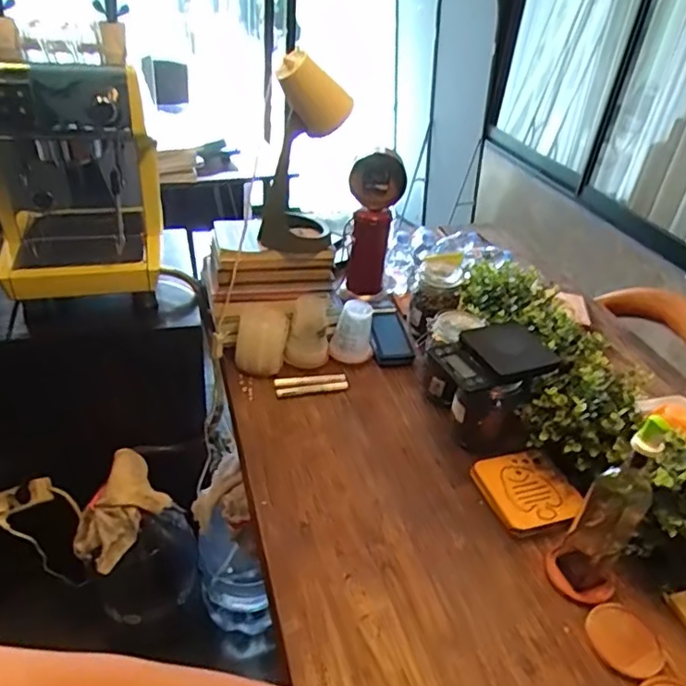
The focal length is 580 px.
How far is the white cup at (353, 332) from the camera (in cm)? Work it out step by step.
Opposite edges: (351, 299), (351, 365)
True size ≈ 13.9 cm
Apparent size = 365 - 299 = 66 px
Distance from the camera = focal length × true size / apparent size = 580 × 13.9 / 66 = 122.2 cm
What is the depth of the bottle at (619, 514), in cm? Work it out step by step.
Opposite edges: (667, 422), (570, 586)
True size ≈ 25.5 cm
Apparent size = √((667 - 570)² + (586 - 422)²) = 191 px
Distance from the camera = focal length × true size / apparent size = 580 × 25.5 / 191 = 77.4 cm
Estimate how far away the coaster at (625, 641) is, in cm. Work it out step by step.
Opposite edges: (592, 608), (654, 676)
True size ≈ 12.4 cm
Apparent size = √((654 - 592)² + (676 - 608)²) = 92 px
Distance from the camera = focal length × true size / apparent size = 580 × 12.4 / 92 = 78.2 cm
